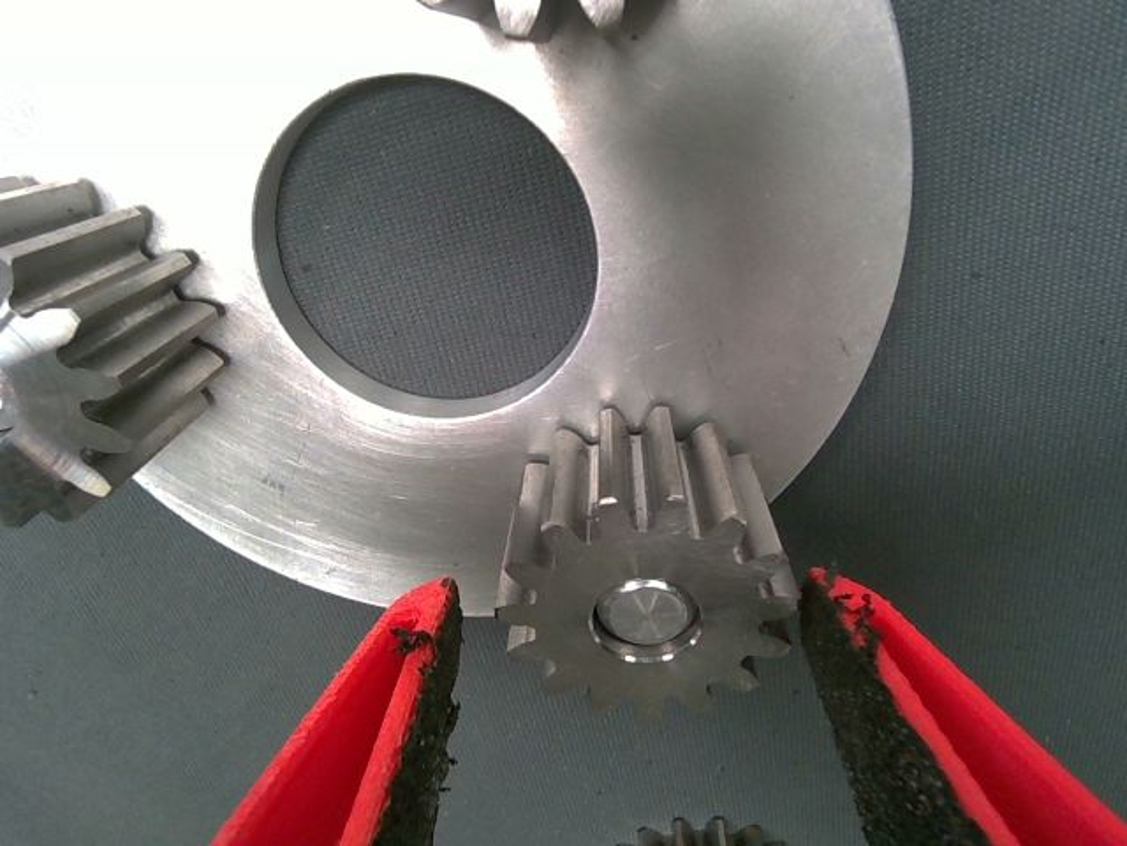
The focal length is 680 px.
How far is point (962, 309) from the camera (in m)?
0.106
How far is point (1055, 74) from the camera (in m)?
0.091
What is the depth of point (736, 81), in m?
0.086
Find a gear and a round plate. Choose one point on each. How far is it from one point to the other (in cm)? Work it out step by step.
Gear: pixel (647, 582), depth ≈ 8.8 cm
Round plate: pixel (733, 136), depth ≈ 8.9 cm
Offset across the image ≈ 6.0 cm
Depth offset = 8.9 − 8.8 = 0.1 cm
Straight-line distance = √(offset across the image² + depth offset²) = √(6.0² + 0.1²) = 6.0 cm
